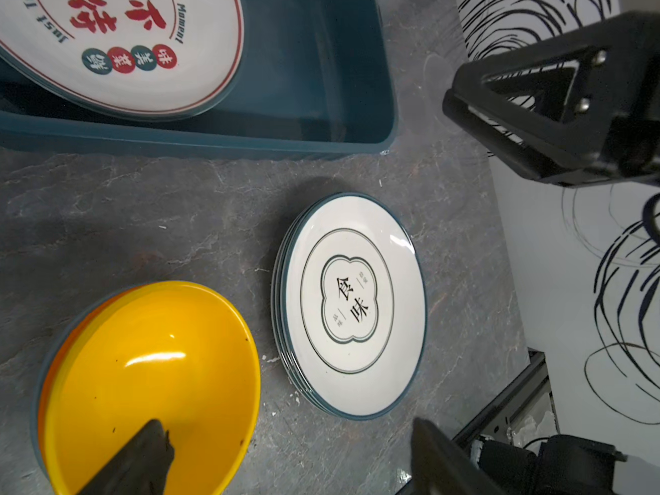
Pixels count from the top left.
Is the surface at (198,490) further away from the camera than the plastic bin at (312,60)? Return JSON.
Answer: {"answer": false}
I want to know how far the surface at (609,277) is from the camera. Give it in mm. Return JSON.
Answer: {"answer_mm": 623}
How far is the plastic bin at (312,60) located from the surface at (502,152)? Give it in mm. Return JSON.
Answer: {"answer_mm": 230}
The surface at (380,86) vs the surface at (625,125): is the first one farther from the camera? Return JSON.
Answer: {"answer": true}
